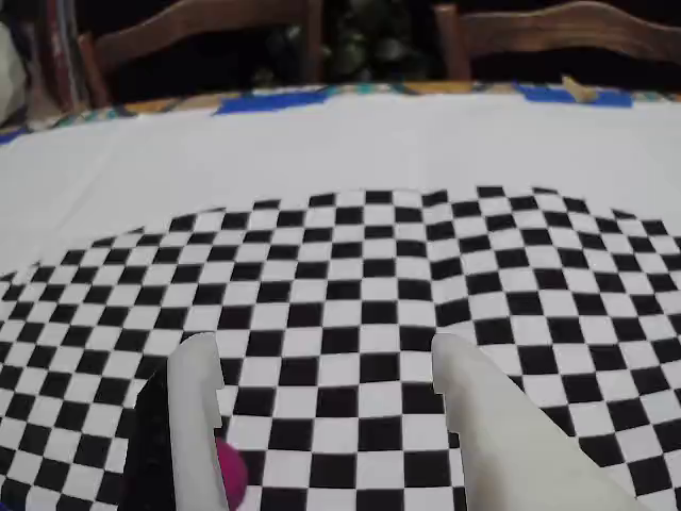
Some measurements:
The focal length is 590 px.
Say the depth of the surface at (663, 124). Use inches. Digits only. 20.5
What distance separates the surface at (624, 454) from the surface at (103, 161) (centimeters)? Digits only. 49.1
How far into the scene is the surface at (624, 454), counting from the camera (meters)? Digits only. 0.229
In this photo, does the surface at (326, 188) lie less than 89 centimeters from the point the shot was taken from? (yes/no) Yes
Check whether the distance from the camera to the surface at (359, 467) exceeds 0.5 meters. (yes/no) No
